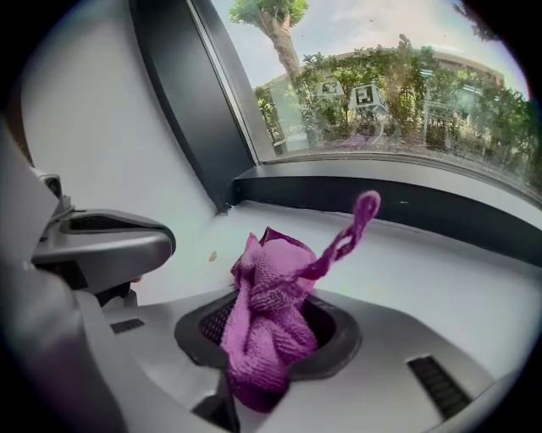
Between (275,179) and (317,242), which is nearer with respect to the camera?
(317,242)

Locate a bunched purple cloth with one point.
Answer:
[267,317]

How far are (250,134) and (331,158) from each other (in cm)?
18.2

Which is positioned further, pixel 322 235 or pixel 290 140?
pixel 290 140

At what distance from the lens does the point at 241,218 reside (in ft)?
0.748

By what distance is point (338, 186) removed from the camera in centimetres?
13.3

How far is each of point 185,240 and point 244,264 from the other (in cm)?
21.0

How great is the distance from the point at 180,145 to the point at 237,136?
112 millimetres

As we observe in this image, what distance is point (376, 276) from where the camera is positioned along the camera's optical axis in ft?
0.290

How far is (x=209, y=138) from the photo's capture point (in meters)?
0.191

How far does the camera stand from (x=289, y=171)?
0.598 ft

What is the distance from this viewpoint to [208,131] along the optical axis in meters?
0.186

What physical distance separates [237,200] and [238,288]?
20.5cm

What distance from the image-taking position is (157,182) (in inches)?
6.99

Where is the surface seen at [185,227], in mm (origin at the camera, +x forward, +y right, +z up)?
(231, -173, -16)

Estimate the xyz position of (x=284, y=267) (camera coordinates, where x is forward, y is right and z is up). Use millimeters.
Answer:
(79, 9, -31)

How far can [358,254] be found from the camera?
0.358 ft

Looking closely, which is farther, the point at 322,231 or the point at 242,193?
the point at 242,193
